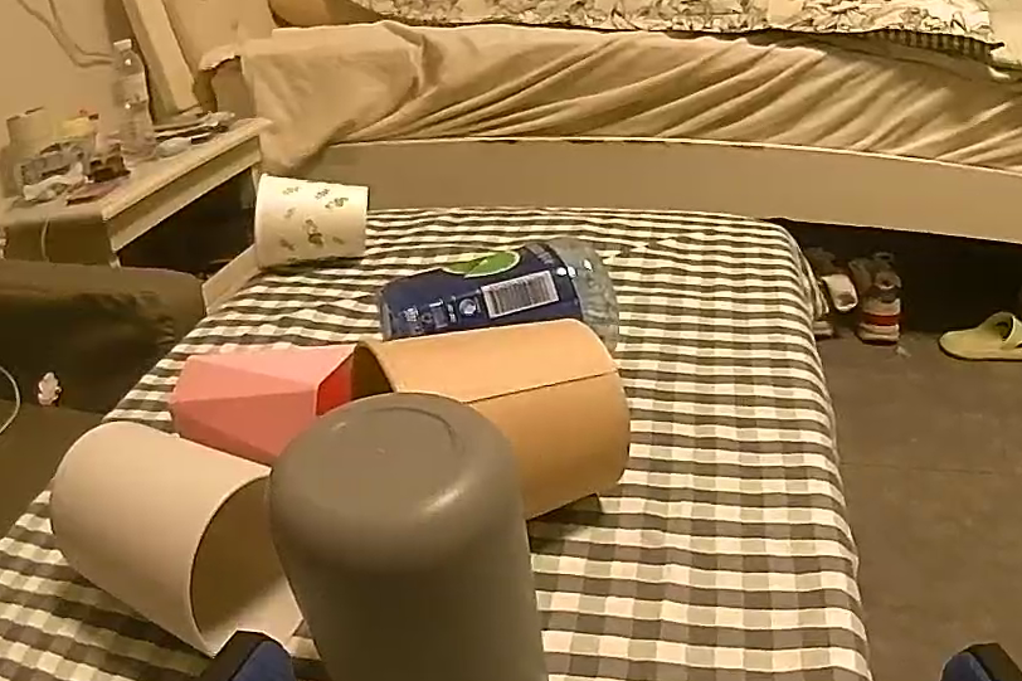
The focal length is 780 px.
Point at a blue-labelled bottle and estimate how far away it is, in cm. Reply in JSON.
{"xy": [496, 297], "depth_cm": 35.4}
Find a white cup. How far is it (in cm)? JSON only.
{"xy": [162, 530], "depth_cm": 21.7}
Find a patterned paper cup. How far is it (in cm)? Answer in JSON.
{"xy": [310, 222], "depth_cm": 49.8}
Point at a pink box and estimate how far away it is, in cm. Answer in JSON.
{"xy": [244, 398], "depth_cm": 30.0}
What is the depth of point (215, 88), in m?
1.331
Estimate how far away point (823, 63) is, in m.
1.176
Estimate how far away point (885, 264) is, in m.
1.447
